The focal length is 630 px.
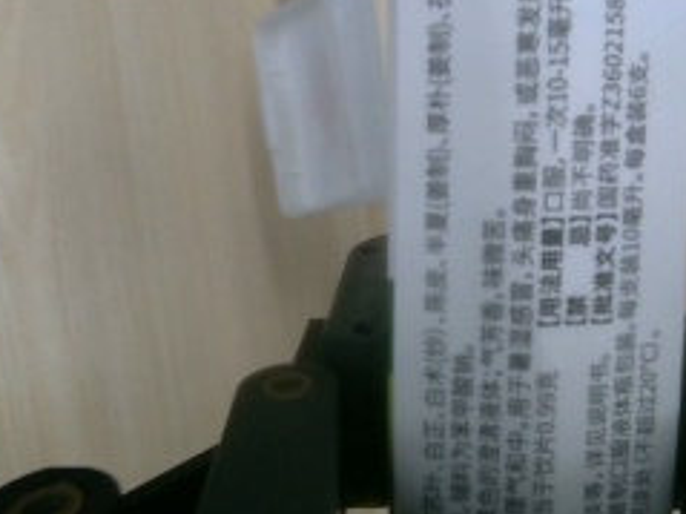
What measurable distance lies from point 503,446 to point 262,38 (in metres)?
0.185

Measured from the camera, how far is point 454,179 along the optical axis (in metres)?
0.063

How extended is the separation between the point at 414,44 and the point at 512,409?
40 mm

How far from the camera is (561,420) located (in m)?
0.066

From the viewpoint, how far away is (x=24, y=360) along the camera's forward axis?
0.292 meters

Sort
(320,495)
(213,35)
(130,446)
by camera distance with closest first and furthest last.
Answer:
(320,495) → (213,35) → (130,446)

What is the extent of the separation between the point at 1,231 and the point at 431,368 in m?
0.268

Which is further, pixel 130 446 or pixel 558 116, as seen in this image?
pixel 130 446

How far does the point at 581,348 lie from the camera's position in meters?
0.065

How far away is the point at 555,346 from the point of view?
6.5cm

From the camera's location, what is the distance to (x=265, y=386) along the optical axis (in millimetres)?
76

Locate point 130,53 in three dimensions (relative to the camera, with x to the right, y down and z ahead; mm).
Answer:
(-89, -87, 276)

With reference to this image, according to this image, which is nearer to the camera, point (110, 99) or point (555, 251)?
point (555, 251)

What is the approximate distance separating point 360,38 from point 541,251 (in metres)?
0.128

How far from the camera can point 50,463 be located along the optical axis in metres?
0.296

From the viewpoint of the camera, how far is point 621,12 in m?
0.058

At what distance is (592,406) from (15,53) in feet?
0.938

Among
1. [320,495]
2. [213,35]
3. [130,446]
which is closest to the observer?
[320,495]

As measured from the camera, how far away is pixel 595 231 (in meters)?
0.062

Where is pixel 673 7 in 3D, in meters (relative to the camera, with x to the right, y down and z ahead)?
(0.033, -0.025, 0.058)

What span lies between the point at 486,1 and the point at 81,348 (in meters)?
0.271

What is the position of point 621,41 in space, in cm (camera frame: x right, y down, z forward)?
(2.8, -2.2, 5.9)
